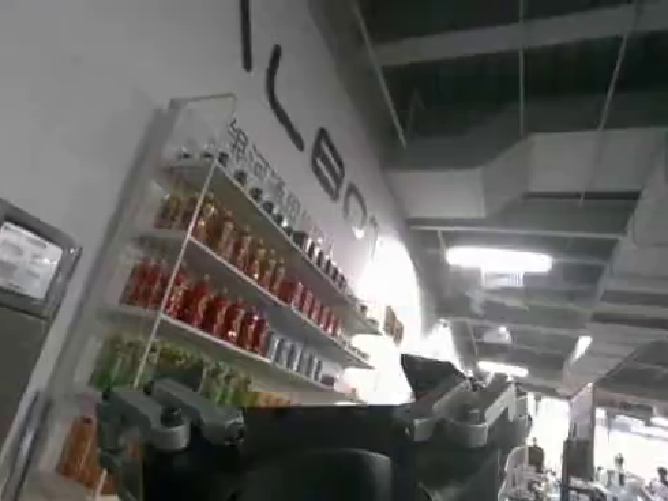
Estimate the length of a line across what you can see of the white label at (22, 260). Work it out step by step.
Physical size ~ 8.5 cm
Edge pixels: (10, 289), (34, 234)
Apparent size = sqrt((34 - 10)**2 + (289 - 234)**2) = 60 px
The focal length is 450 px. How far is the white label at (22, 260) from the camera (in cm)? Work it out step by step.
Depth = focal length * physical size / apparent size = 450 * 8.5 / 60 = 63.8 cm
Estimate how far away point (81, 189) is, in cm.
169.4
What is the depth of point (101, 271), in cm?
178.6
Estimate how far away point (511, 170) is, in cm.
477.3
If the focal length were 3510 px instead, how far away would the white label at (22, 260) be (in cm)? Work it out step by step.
Depth = focal length * physical size / apparent size = 3510 * 8.5 / 60 = 497.2 cm
